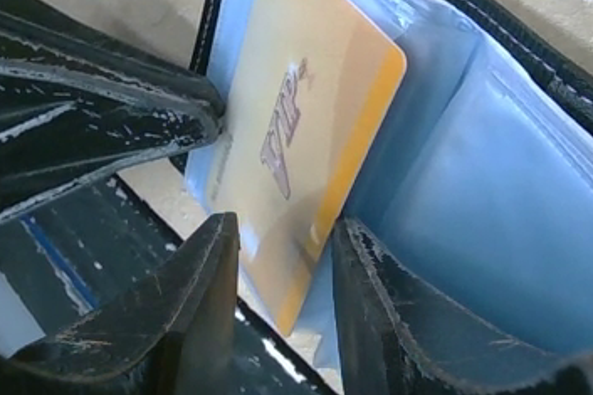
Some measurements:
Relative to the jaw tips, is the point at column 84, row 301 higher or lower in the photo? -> lower
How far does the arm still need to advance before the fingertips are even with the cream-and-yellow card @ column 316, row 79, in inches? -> 1.0
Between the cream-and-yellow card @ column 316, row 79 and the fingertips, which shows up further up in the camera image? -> the cream-and-yellow card @ column 316, row 79
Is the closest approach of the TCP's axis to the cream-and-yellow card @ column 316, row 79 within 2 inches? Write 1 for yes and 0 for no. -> 1
